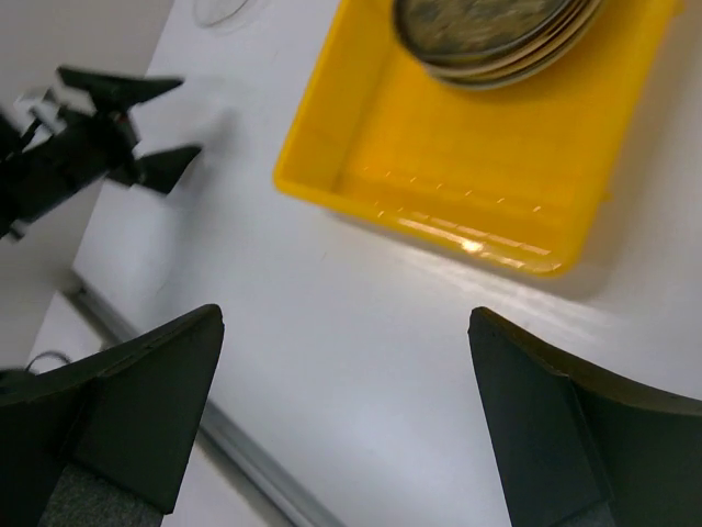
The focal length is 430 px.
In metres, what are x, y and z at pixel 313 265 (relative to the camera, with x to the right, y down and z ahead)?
(-0.044, 0.004, 0.399)

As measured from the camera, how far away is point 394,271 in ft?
1.146

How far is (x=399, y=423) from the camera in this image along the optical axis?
1.047ft

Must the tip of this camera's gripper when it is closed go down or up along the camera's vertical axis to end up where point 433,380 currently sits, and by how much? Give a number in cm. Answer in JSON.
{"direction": "down", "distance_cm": 6.8}

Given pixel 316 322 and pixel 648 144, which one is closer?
pixel 648 144

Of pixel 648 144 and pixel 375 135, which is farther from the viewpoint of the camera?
pixel 375 135

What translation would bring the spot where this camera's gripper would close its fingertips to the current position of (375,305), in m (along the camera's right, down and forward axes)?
(0.018, 0.018, 0.203)

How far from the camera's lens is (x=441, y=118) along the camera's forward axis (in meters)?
0.353

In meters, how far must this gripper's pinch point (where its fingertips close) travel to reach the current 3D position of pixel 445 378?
0.183

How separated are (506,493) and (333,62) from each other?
0.345 meters

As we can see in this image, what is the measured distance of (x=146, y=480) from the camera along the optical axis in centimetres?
9.8

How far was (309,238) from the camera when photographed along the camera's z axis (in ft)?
1.338

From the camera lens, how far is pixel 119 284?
590 millimetres

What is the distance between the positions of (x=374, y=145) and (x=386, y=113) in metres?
0.031

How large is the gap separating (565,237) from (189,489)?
412 mm

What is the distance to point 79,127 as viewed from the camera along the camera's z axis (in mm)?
427

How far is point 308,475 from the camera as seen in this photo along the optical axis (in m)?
0.355

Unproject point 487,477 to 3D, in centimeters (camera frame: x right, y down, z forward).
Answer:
(8.2, 14.1, 27.8)

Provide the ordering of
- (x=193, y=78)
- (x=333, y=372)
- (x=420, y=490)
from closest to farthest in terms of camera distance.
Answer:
(x=420, y=490), (x=333, y=372), (x=193, y=78)

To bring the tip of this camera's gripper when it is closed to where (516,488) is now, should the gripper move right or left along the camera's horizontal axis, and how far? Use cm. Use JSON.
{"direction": "right", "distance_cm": 4.4}

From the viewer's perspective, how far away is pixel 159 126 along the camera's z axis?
0.616 meters

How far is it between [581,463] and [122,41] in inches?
30.89

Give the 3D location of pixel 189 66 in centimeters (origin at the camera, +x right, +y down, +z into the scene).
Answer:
(-24.3, -27.5, 60.5)

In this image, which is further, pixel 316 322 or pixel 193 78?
pixel 193 78

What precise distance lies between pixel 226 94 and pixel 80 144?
0.184m

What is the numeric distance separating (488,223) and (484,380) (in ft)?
0.655

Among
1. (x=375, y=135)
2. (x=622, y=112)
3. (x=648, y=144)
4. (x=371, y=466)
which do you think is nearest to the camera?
(x=622, y=112)
